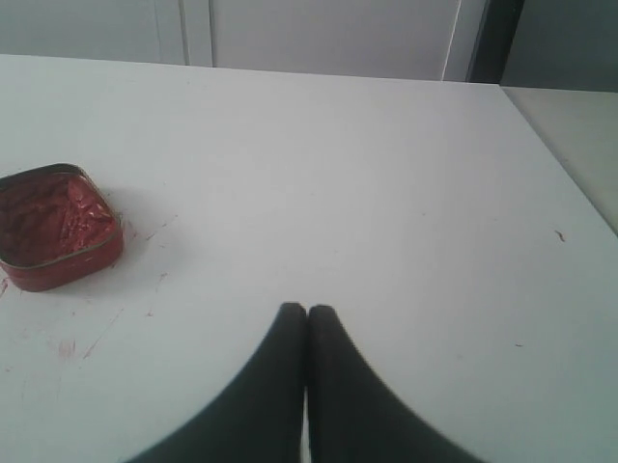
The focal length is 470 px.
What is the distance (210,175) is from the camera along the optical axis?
46.5 centimetres

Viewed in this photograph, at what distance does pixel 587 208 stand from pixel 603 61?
45.7 centimetres

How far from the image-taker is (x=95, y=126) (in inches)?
21.08

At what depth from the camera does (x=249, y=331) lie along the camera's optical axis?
31.6 cm

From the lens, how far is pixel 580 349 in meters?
0.314

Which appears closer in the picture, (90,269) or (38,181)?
(90,269)

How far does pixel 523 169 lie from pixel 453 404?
0.977 ft

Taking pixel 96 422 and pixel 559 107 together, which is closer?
pixel 96 422

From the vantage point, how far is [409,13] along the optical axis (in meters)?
0.719

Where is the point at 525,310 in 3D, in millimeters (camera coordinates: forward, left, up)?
(340, -154, -71)

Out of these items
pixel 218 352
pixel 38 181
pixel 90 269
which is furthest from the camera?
pixel 38 181

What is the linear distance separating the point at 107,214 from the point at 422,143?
13.14 inches

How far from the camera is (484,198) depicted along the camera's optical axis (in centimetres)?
45.0

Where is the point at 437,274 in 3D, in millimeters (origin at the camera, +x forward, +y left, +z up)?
(365, -100, -49)

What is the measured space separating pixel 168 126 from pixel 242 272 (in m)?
0.255

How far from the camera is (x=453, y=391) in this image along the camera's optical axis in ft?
0.942

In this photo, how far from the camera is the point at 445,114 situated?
23.36 inches

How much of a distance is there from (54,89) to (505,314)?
581 mm

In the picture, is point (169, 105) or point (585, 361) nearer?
point (585, 361)

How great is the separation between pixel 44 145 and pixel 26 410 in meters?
0.314

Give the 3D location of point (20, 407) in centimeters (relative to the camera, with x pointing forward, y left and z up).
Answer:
(27.0, 16.1, -11.1)

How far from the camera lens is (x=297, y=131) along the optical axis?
1.786ft

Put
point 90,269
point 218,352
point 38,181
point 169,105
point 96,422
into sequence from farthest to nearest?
1. point 169,105
2. point 38,181
3. point 90,269
4. point 218,352
5. point 96,422
